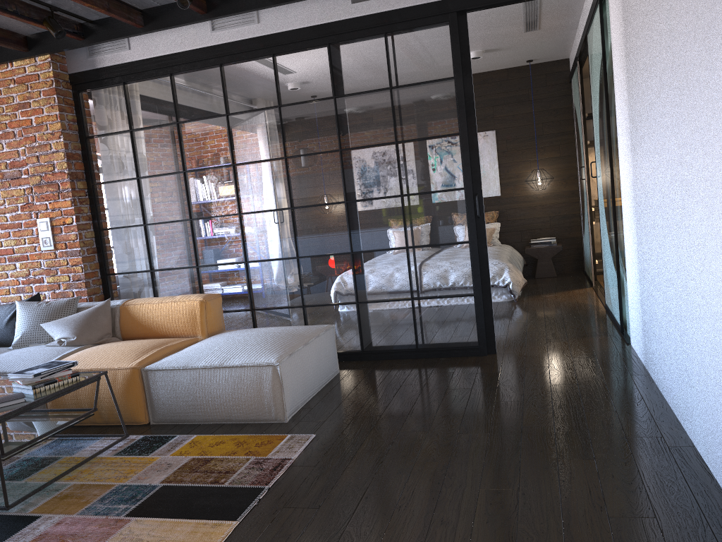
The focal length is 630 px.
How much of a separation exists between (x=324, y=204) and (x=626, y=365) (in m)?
2.31

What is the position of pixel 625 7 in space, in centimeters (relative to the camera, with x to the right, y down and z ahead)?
(147, -149, 348)

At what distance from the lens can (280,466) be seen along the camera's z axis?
9.37 feet

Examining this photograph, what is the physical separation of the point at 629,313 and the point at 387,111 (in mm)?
2176

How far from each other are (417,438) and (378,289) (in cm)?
172

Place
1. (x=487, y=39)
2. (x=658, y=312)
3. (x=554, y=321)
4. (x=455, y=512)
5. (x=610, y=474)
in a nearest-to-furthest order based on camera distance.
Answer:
(x=455, y=512), (x=610, y=474), (x=658, y=312), (x=554, y=321), (x=487, y=39)

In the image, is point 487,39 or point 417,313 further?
point 487,39

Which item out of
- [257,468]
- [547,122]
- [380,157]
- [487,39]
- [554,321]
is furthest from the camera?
[547,122]

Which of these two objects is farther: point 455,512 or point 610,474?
point 610,474

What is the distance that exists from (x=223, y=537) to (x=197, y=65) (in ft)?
11.8

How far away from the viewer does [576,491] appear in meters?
2.33

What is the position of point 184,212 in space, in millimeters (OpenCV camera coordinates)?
(-1395, -497, 4939)

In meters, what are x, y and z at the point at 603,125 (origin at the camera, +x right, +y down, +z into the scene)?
(1.85, -1.14, 4.77)

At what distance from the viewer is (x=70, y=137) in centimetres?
498

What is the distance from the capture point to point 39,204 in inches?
199

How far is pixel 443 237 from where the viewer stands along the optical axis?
4.42 metres

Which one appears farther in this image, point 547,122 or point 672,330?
point 547,122

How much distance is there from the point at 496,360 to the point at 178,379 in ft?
6.87

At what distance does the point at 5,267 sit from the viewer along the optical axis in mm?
5218

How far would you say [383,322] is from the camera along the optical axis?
4.63 m

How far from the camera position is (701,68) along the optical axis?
2.07 meters

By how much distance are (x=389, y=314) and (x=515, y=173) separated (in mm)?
4428

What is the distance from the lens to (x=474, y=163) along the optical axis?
4334 mm
